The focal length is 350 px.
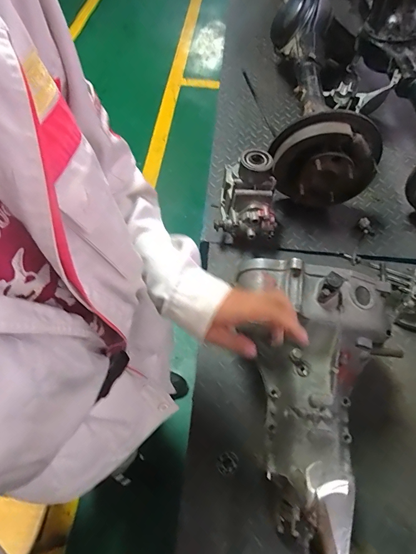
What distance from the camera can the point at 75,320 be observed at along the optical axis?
0.316 m

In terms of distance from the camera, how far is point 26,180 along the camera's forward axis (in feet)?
0.752

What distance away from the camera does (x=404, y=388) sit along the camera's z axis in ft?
2.378

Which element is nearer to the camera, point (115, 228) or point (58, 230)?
point (58, 230)

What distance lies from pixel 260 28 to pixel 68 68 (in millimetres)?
1730

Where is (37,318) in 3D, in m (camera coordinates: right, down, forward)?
(-0.128, 0.031, 0.270)

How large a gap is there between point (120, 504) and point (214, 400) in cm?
70.6

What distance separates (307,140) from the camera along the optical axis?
773mm

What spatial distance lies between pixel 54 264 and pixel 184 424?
42.85 inches

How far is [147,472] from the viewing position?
1185mm

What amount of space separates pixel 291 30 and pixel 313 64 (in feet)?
0.814

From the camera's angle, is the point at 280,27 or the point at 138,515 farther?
the point at 280,27

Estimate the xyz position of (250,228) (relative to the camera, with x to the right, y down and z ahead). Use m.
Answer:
(0.100, -0.113, 0.812)

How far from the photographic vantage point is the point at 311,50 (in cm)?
105.2

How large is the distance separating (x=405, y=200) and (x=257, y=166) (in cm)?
48.1

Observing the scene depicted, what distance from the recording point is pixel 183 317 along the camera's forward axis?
0.392 m

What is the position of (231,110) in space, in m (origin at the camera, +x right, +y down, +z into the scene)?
(0.079, -0.568, 1.181)

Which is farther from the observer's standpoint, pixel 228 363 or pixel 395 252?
pixel 395 252

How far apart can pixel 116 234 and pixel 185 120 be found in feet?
7.927

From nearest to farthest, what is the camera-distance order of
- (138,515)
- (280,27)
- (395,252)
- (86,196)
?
(86,196), (395,252), (138,515), (280,27)

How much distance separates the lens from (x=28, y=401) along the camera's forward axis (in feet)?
0.909

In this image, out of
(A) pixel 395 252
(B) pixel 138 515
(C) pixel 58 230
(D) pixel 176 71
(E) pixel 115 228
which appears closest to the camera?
(C) pixel 58 230

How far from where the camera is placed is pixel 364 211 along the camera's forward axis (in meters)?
0.953
